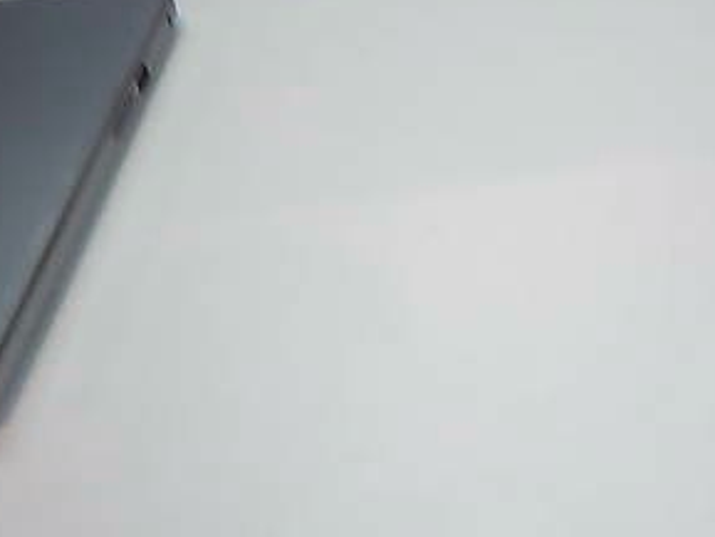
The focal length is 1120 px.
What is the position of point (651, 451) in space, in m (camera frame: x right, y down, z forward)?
(0.065, 0.040, 0.244)

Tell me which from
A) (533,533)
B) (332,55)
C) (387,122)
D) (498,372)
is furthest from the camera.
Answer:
(332,55)

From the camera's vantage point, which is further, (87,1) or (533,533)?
(87,1)

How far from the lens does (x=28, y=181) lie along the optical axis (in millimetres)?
357

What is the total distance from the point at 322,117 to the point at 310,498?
16.4 cm

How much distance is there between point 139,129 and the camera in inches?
15.91

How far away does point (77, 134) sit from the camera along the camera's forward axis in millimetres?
374

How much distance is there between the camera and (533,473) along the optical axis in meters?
0.247

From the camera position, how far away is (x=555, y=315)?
0.932 feet

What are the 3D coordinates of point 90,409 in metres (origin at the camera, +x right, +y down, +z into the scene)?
(-0.068, 0.036, 0.297)

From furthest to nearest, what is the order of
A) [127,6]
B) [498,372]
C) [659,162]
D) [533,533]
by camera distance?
1. [127,6]
2. [659,162]
3. [498,372]
4. [533,533]

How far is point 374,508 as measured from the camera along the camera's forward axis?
250mm

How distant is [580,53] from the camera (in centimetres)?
37.9

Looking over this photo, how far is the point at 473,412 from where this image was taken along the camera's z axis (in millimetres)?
265

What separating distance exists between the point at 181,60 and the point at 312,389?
0.201 metres

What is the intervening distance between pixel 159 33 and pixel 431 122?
13.1 centimetres

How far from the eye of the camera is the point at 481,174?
0.338 m

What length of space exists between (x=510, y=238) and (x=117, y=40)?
0.611ft

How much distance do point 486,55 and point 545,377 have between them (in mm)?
161

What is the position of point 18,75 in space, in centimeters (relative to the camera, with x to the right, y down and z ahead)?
(-12.1, -7.0, 41.5)

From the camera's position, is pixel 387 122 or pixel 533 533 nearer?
pixel 533 533

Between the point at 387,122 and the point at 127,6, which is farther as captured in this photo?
the point at 127,6

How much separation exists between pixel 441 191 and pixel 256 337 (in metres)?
0.074
